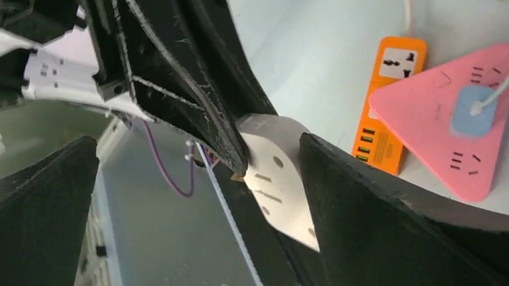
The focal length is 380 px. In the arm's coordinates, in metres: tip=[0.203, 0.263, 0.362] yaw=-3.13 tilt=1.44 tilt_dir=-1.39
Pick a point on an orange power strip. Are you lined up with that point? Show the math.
Orange power strip: at (401, 54)
Where the gripper would land, going straight down: (258, 153)
Offset right in the picture ≈ -0.022 m (measured in the arm's xy plane; from this camera angle, the point appears right of the landing spot)
Offset up in the picture ≈ 0.177 m
Picture right, in the arm's axes = (cos(yaw), sin(yaw)) = (cos(-3.13), sin(-3.13)) = (-1.000, -0.012)
Picture up, in the arm's axes = (-sin(yaw), cos(yaw)) = (0.012, -1.000)
Move = offset right · picture right + offset up · picture up = -0.022 · (-1.000, -0.012) + 0.177 · (0.012, -1.000) = (0.024, -0.177) m
Target = tip + move = (0.203, 0.263) + (0.024, -0.177) = (0.227, 0.086) m
Distance to move = √(0.024² + (-0.177)²) = 0.179 m
Lined up (within 0.02 m)? 0.179 ≥ 0.02, so no
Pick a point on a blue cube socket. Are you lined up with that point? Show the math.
Blue cube socket: at (470, 124)
Where the gripper would land, going straight down: (258, 153)
Offset right in the picture ≈ 0.028 m
Offset up in the picture ≈ 0.067 m
Picture right, in the arm's axes = (cos(yaw), sin(yaw)) = (cos(-3.13), sin(-3.13)) = (-1.000, -0.012)
Picture up, in the arm's axes = (-sin(yaw), cos(yaw)) = (0.012, -1.000)
Move = offset right · picture right + offset up · picture up = 0.028 · (-1.000, -0.012) + 0.067 · (0.012, -1.000) = (-0.027, -0.067) m
Target = tip + move = (0.203, 0.263) + (-0.027, -0.067) = (0.176, 0.196) m
Distance to move = √((-0.027)² + (-0.067)²) = 0.072 m
Lined up (within 0.02 m)? 0.072 ≥ 0.02, so no
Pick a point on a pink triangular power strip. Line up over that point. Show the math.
Pink triangular power strip: at (413, 104)
Where the gripper would land, going straight down: (258, 153)
Offset right in the picture ≈ -0.018 m (measured in the arm's xy plane; from this camera angle, the point appears right of the landing spot)
Offset up in the picture ≈ 0.109 m
Picture right, in the arm's axes = (cos(yaw), sin(yaw)) = (cos(-3.13), sin(-3.13)) = (-1.000, -0.012)
Picture up, in the arm's axes = (-sin(yaw), cos(yaw)) = (0.012, -1.000)
Move = offset right · picture right + offset up · picture up = -0.018 · (-1.000, -0.012) + 0.109 · (0.012, -1.000) = (0.019, -0.109) m
Target = tip + move = (0.203, 0.263) + (0.019, -0.109) = (0.222, 0.154) m
Distance to move = √(0.019² + (-0.109)²) = 0.111 m
Lined up before the move (within 0.02 m)? 0.111 ≥ 0.02, so no
